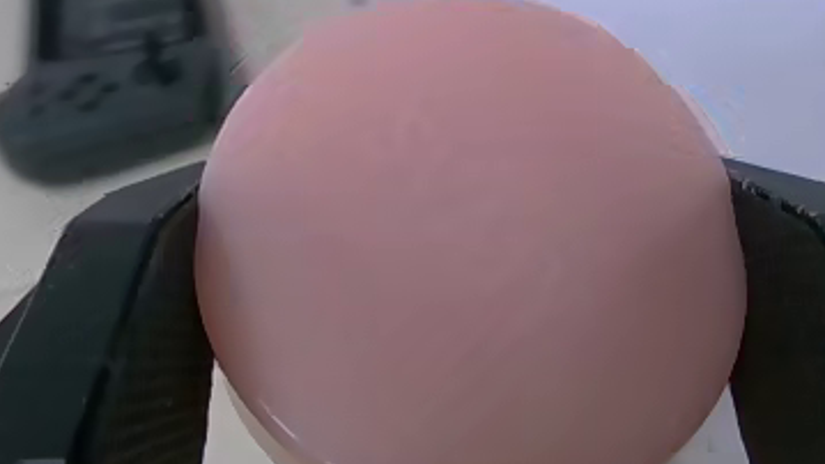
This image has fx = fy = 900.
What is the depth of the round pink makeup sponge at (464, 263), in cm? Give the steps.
Physical size ~ 5.0 cm
Edge pixels: (198, 292), (733, 234)
Size in pixels = sqrt((733 - 198)**2 + (292 - 234)**2) = 538 px
Distance from the camera = focal length * physical size / size in pixels = 900 * 5.0 / 538 = 8.4 cm
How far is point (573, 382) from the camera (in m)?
0.076
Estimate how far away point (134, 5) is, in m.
0.415
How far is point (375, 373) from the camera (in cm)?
7.6
